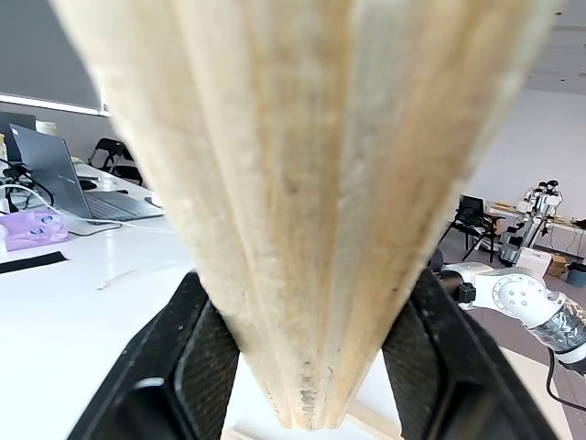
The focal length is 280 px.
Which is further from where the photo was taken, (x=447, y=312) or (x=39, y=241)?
(x=39, y=241)

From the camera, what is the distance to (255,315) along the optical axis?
0.208ft

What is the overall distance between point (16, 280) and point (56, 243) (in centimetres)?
17.2

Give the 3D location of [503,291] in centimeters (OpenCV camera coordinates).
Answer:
(27.6, 7.3, 38.6)

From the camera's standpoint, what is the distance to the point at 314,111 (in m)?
0.037

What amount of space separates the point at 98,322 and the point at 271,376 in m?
0.501

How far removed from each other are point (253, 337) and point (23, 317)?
0.564m

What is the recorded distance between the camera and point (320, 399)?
0.288ft

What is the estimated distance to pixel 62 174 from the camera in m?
0.768

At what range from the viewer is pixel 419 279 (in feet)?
0.227

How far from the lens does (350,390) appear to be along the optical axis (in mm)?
88

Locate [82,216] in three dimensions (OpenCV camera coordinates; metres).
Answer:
(-0.642, -0.062, 0.813)

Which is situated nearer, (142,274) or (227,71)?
(227,71)

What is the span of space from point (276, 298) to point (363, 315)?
0.066 feet

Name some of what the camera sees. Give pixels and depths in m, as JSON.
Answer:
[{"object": "purple box", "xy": [32, 228], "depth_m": 0.626}, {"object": "open laptop", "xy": [64, 179], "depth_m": 0.772}, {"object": "flat black strip", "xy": [32, 262], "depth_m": 0.571}]

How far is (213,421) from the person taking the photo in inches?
2.58

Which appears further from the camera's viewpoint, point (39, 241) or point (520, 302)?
point (39, 241)

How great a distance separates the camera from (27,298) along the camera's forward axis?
472 millimetres
